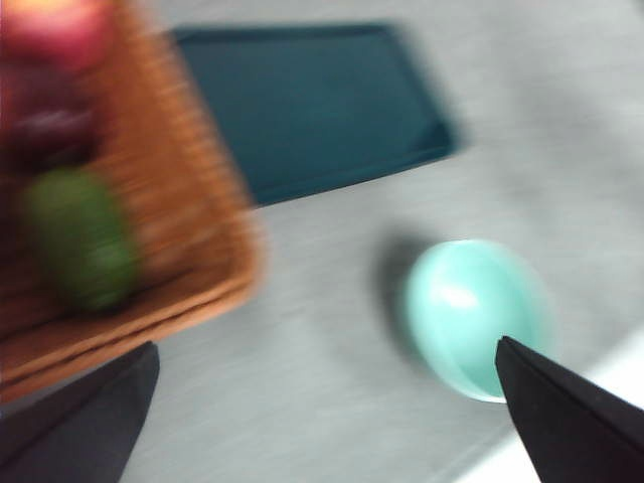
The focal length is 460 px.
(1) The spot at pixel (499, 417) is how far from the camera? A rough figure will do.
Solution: Approximately 38 cm.
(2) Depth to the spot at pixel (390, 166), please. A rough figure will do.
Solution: Estimated at 42 cm.
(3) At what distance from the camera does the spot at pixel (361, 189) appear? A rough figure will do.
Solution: I'd estimate 40 cm.
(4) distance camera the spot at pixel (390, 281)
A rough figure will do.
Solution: Around 38 cm.
